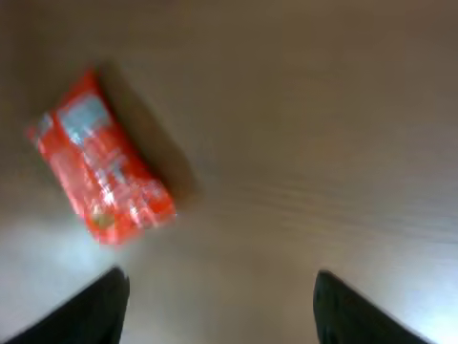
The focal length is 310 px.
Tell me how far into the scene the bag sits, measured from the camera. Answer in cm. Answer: 29.9 centimetres
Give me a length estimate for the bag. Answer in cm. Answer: 15.2 centimetres
